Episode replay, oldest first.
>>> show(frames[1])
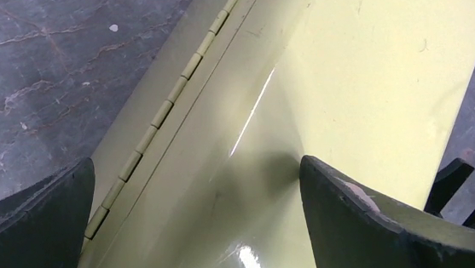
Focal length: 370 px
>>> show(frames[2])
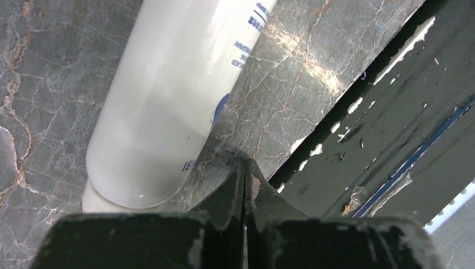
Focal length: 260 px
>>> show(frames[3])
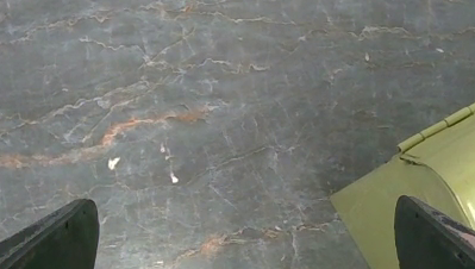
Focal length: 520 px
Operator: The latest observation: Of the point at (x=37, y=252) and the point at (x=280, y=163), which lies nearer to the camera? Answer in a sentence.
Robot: Of the point at (x=37, y=252) and the point at (x=280, y=163), the camera is closer to the point at (x=37, y=252).
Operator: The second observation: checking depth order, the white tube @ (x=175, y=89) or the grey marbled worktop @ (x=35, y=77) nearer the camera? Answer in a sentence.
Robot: Out of the white tube @ (x=175, y=89) and the grey marbled worktop @ (x=35, y=77), closest to the camera is the white tube.
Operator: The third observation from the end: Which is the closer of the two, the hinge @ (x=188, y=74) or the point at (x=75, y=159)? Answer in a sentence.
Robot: Between the hinge @ (x=188, y=74) and the point at (x=75, y=159), the one that comes first in depth is the hinge @ (x=188, y=74).
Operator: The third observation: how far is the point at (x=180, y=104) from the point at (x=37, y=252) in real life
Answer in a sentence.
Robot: The straight-line distance between the point at (x=37, y=252) and the point at (x=180, y=104) is 29.9 centimeters.
